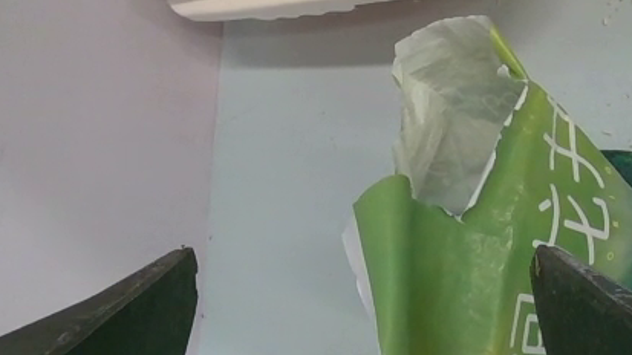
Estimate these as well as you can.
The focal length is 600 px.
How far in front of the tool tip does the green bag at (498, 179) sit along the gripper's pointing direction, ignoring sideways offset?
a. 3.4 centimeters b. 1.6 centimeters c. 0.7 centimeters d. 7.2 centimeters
d.
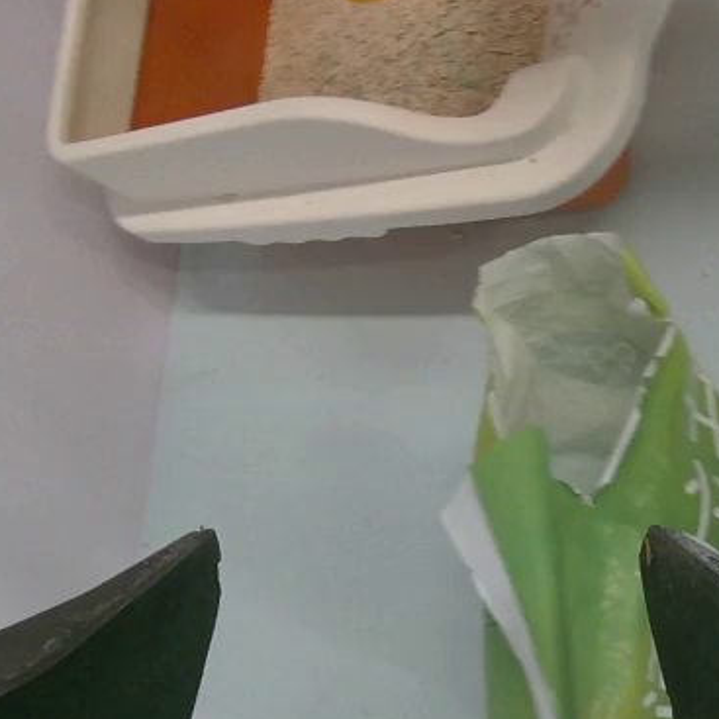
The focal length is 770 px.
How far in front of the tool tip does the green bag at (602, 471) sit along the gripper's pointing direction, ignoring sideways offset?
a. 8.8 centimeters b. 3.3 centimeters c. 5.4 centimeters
c.
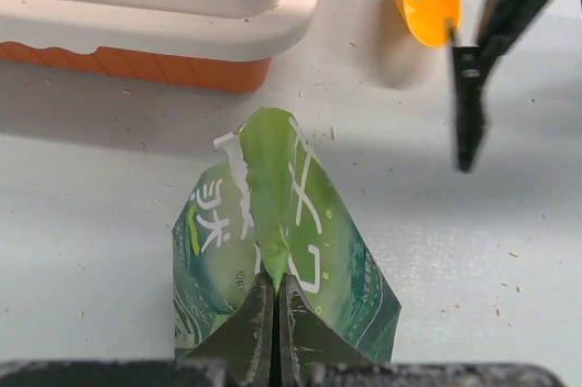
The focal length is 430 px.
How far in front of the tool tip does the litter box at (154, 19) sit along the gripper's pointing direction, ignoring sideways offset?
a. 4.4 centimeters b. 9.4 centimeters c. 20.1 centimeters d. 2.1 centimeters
c.
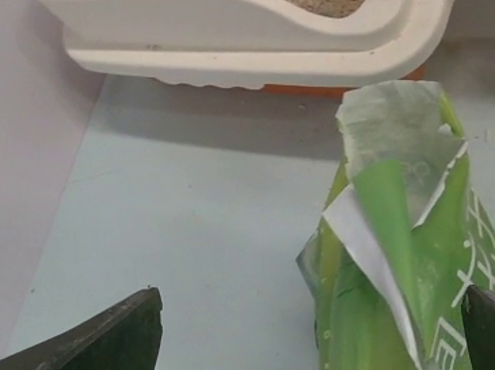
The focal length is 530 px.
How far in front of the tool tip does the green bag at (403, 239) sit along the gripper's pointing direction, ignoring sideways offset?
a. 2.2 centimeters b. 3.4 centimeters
a.
